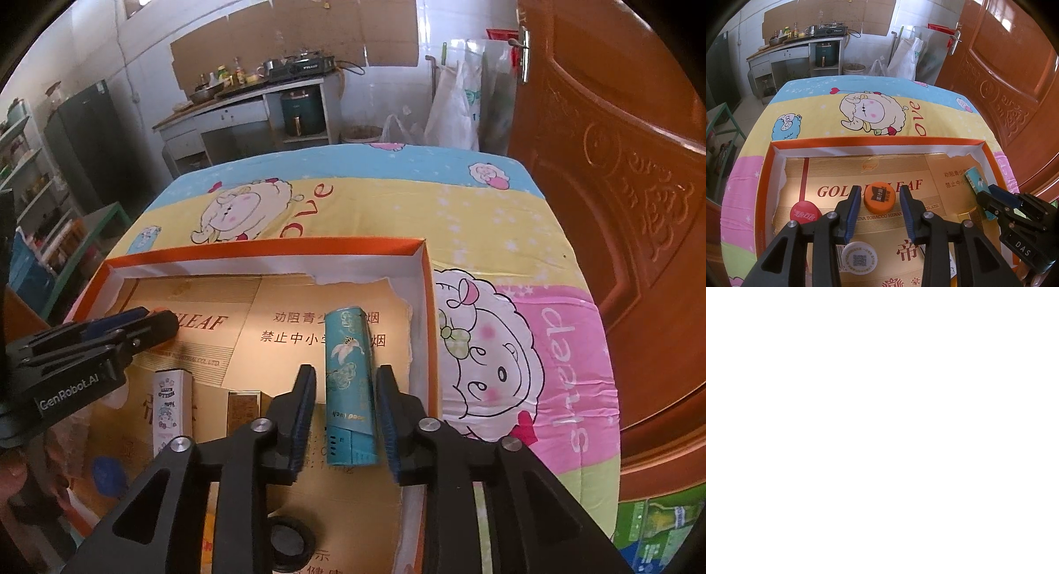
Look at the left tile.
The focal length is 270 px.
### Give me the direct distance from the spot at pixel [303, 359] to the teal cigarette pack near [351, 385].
Measured point to point, the spot at pixel [303, 359] and the teal cigarette pack near [351, 385] are 1.3 inches apart.

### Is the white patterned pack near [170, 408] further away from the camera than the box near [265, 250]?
no

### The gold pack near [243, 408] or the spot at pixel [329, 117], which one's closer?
Comparing the spot at pixel [329, 117] with the gold pack near [243, 408], the nearer to the camera is the gold pack near [243, 408].

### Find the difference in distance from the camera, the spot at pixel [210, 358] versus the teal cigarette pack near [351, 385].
The range offset of the spot at pixel [210, 358] beyond the teal cigarette pack near [351, 385] is 1.1 inches.

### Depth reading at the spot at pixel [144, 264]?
The distance between the lens and the spot at pixel [144, 264] is 7.5 inches.

